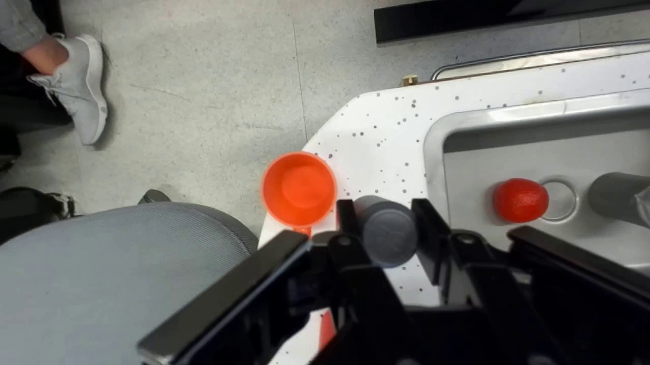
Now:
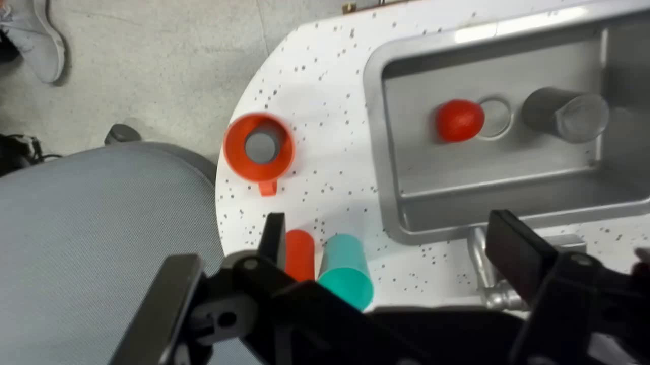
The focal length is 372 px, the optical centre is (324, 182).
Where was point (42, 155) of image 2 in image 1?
[75, 214]
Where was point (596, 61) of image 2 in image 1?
out of view
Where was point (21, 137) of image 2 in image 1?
[58, 195]
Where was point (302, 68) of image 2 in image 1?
[361, 133]
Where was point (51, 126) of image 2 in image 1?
[87, 188]
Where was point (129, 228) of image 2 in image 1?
[150, 293]
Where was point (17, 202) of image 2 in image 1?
[43, 256]
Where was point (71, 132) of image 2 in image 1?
[106, 194]
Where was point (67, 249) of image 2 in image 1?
[81, 311]
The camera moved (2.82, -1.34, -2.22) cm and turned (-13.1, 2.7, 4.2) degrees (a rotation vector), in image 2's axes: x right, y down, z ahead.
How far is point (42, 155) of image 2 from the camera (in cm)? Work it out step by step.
Same point in image 1: (75, 214)
Lens distortion: small
Corrected for the turn = (75, 214) rotated by (13.1, -2.7, -4.2) degrees = (49, 148)
Parallax in x = 49 - 42 = 7 px, too small to triangulate
Estimated depth: about 93.8 cm
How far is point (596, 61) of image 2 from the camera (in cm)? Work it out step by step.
Same point in image 1: out of view, so can't triangulate
Estimated depth: about 34.4 cm
